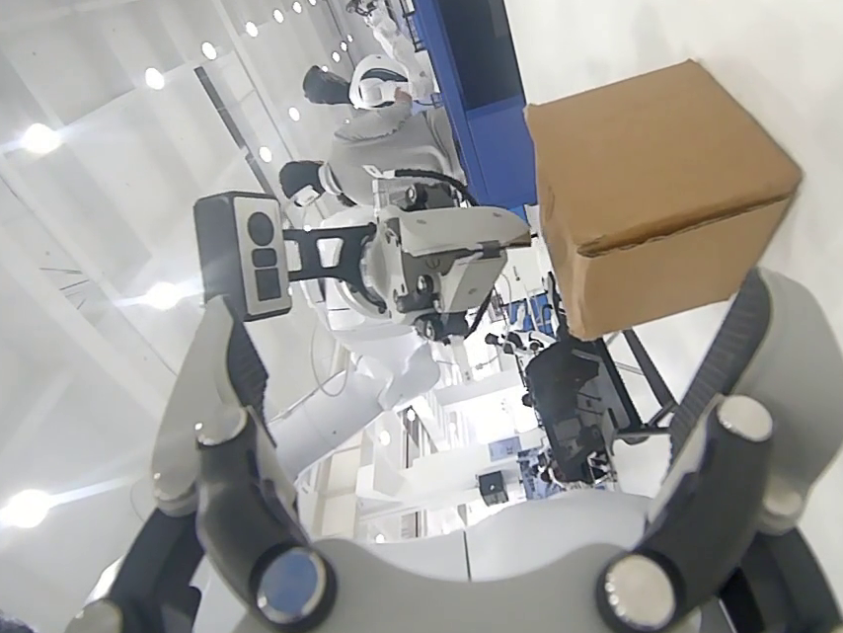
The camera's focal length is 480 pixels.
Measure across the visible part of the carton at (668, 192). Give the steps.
Real span ≈ 10.4 cm
Edge pixels: (635, 77), (701, 304)
Span in the image = √((701 - 635)² + (304 - 77)²) = 236 px
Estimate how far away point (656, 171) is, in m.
0.17
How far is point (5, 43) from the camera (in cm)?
376.7
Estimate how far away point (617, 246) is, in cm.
16.7
